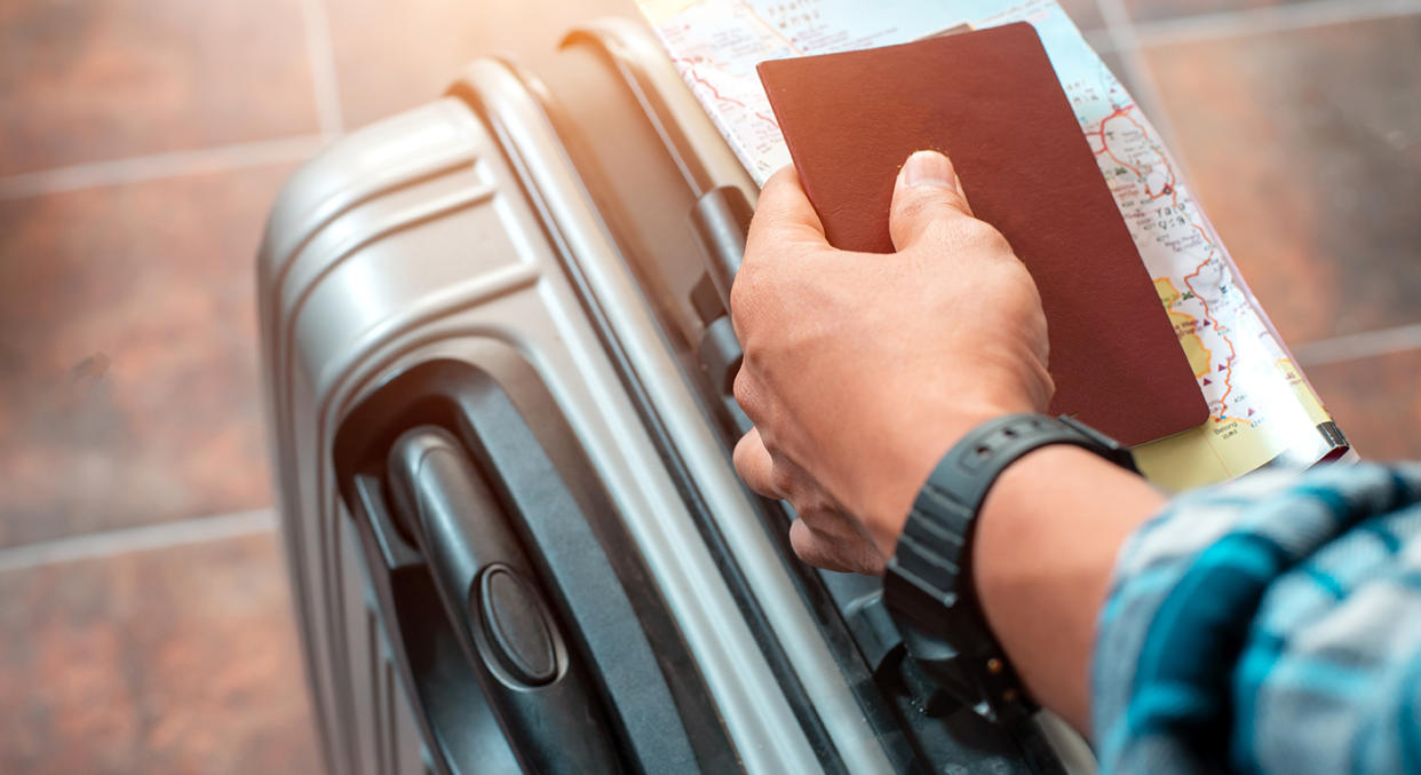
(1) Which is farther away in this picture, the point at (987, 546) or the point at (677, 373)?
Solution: The point at (677, 373) is the farther one.
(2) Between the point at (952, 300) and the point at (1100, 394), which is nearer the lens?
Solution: The point at (952, 300) is nearer.
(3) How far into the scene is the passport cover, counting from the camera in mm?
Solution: Maybe 333 mm.
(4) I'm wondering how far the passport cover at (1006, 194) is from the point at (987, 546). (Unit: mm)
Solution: The distance is about 116 mm.
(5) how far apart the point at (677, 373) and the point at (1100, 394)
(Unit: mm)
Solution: They're about 109 mm apart.
